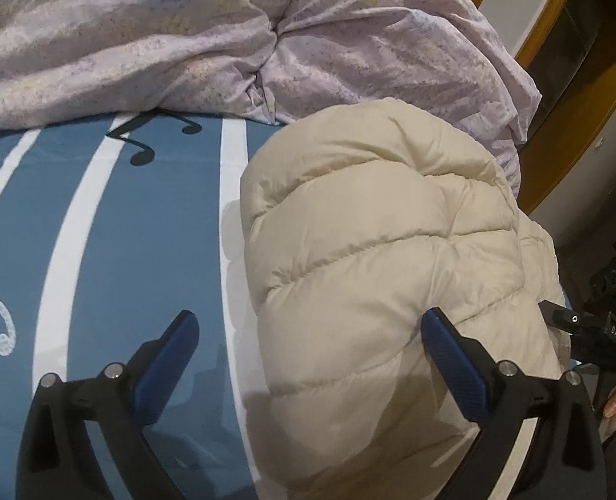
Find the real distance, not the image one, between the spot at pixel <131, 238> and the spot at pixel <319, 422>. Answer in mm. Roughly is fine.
Around 164 mm.
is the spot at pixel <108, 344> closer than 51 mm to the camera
No.
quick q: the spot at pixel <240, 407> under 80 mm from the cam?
No.
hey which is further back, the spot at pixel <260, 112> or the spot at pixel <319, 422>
The spot at pixel <260, 112>.
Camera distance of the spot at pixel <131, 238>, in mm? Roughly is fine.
Around 162 mm.
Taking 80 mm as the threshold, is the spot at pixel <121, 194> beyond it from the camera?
Yes.
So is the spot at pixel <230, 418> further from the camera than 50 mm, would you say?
Yes.
